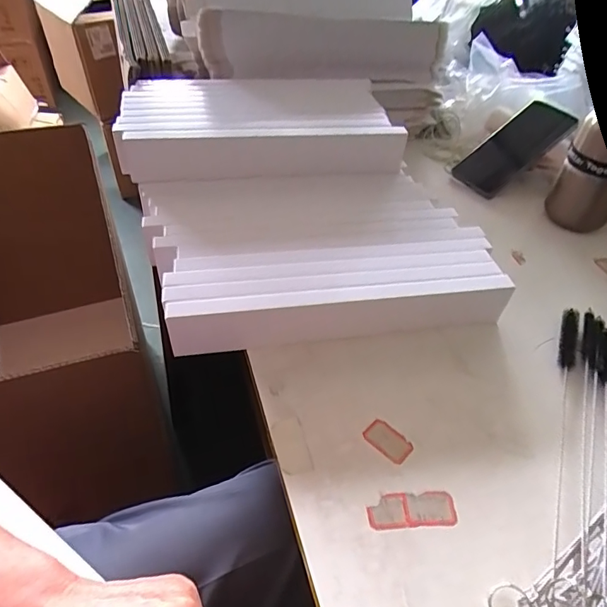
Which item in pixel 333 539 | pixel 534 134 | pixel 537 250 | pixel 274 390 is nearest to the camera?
pixel 333 539

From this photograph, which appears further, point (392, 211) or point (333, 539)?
point (392, 211)

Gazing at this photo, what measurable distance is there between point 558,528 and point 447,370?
0.144 metres

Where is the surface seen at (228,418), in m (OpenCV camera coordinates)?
(-0.093, 0.142, 0.573)

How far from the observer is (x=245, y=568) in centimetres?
31.9

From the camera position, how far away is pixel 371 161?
53.2 cm

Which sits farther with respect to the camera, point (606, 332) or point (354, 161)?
point (354, 161)

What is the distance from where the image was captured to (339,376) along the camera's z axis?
1.315ft

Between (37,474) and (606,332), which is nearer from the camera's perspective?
(606,332)

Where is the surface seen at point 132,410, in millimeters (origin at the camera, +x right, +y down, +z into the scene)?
(-198, 124, 536)

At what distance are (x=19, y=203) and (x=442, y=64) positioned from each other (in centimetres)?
86.8

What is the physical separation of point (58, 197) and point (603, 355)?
100.3cm

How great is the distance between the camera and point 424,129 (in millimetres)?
705

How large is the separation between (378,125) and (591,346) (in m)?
0.311

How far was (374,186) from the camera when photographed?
52.6cm

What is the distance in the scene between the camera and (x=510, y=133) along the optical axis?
631 millimetres

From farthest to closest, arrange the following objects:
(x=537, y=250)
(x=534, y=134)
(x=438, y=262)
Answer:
(x=534, y=134), (x=537, y=250), (x=438, y=262)

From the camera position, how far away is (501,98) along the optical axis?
67.0 centimetres

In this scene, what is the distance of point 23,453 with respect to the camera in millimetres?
499

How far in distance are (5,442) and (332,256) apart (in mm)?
397

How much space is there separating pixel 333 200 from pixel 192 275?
0.588 ft

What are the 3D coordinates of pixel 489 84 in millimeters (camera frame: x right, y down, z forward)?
(293, -345, 728)

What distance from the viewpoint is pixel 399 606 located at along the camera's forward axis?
281 millimetres
